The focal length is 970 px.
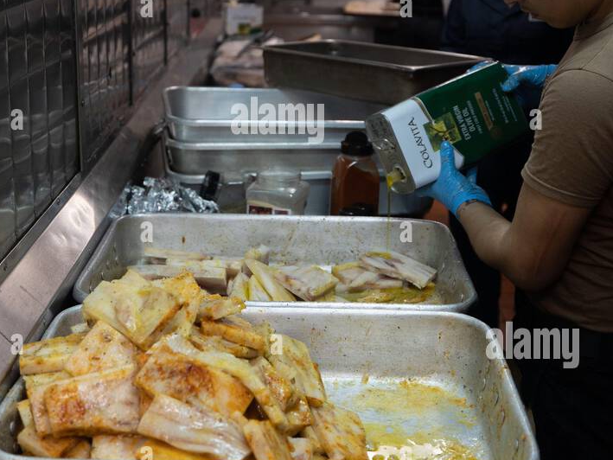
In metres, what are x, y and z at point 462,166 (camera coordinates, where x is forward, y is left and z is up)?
(2.30, -0.37, 0.15)

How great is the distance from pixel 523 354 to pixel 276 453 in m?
0.85

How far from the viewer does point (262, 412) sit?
1.51 meters

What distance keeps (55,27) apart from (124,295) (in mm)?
738

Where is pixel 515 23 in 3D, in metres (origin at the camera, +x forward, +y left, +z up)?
(3.72, -0.81, 0.79)

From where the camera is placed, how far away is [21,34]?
1.89m

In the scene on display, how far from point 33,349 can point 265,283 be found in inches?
24.1

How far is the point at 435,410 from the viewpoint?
1827mm

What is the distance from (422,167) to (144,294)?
2.50 feet

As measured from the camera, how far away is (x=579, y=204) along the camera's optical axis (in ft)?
5.70

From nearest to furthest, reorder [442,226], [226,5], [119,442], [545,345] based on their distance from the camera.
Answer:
1. [119,442]
2. [545,345]
3. [442,226]
4. [226,5]

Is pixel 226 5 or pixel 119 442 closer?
pixel 119 442

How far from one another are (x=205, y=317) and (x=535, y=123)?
0.87 metres

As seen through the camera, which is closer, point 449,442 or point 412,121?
point 449,442

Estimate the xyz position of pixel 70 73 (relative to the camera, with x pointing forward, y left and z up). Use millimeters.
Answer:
(2334, 575, 380)

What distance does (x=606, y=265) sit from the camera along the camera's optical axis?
74.4 inches

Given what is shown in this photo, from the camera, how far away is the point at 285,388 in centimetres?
157

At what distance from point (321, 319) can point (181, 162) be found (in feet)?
3.60

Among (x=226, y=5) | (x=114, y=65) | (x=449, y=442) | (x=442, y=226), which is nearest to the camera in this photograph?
(x=449, y=442)

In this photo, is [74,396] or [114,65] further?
[114,65]

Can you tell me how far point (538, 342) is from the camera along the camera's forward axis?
2063 millimetres

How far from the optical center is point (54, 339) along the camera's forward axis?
5.51 ft

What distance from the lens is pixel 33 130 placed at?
6.67 feet
